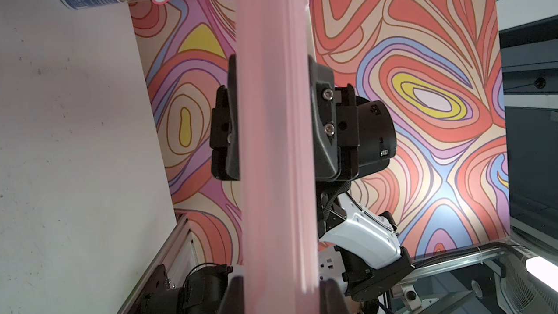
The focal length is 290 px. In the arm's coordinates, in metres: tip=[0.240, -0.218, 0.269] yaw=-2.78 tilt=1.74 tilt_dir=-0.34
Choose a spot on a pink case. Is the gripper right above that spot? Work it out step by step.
Pink case: pixel (272, 98)
Where the gripper would land: left of the image
Gap right in the image ≈ -0.043 m (measured in the arm's xy plane; from this camera angle, the point appears right of the landing spot)
Gap up in the image ≈ -0.045 m
Image right, in the arm's axes = (cos(yaw), sin(yaw)) = (cos(-2.78), sin(-2.78)) = (-0.935, -0.354)
Image up, in the arm's axes = (-sin(yaw), cos(yaw)) = (0.354, -0.935)
Move = gap right · image right + gap up · image up = -0.043 · (-0.935, -0.354) + (-0.045) · (0.354, -0.935) = (0.024, 0.057) m
Target = tip + move = (0.240, -0.218) + (0.024, 0.057) = (0.264, -0.161) m
Distance to move = √(0.024² + 0.057²) = 0.062 m
Lined up (within 0.02 m)? 0.062 ≥ 0.02, so no
